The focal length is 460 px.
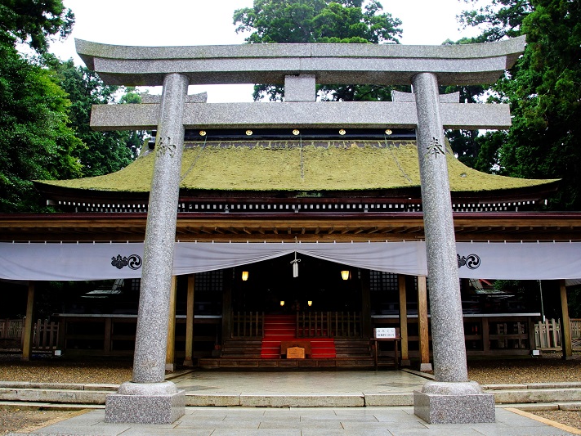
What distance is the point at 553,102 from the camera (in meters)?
17.0

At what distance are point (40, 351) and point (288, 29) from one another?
26998 mm

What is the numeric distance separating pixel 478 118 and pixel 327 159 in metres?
8.84

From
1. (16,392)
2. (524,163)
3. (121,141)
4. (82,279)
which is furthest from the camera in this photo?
(121,141)

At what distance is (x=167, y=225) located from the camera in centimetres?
630

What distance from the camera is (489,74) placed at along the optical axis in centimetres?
687

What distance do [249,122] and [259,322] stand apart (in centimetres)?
806

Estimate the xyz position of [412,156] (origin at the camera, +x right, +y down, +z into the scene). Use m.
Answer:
(4.18, -2.10, 15.74)

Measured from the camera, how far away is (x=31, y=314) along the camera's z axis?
12.0 meters

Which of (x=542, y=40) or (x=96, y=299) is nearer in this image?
(x=96, y=299)

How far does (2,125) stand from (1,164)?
1.22m

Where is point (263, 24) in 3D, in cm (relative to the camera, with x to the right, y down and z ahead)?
(-199, -1427, 3414)

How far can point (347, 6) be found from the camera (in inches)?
1452

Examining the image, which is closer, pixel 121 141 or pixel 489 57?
pixel 489 57

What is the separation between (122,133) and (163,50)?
91.4 feet

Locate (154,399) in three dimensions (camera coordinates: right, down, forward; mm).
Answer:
(-1650, 2194, 5606)

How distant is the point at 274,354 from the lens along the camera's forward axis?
12690mm

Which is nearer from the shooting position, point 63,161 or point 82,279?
point 82,279

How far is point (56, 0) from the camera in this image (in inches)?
853

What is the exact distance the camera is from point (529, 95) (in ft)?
65.6

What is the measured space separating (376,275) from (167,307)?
921cm

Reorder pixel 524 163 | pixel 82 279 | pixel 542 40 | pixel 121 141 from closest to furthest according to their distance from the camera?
pixel 82 279 < pixel 542 40 < pixel 524 163 < pixel 121 141

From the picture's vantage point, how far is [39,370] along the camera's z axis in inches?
398
